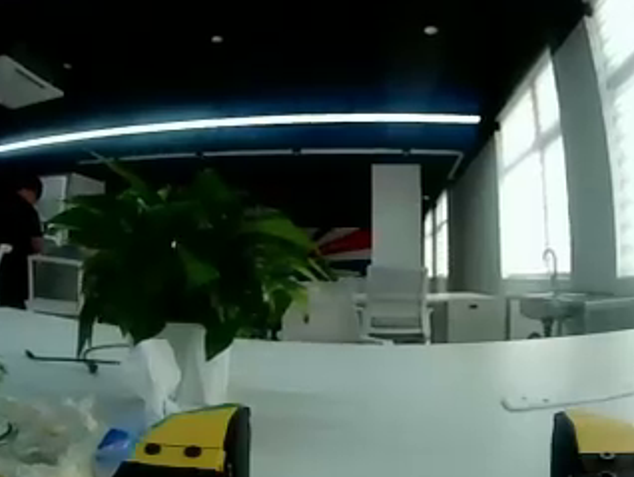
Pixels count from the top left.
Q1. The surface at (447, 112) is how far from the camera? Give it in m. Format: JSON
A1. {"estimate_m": 4.133}

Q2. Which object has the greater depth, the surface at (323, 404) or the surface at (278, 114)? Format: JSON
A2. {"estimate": "surface at (278, 114)"}

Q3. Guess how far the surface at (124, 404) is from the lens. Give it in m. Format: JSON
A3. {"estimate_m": 0.571}

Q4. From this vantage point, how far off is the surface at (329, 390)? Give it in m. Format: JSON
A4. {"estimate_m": 0.751}

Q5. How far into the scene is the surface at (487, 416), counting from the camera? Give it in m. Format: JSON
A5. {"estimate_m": 0.546}

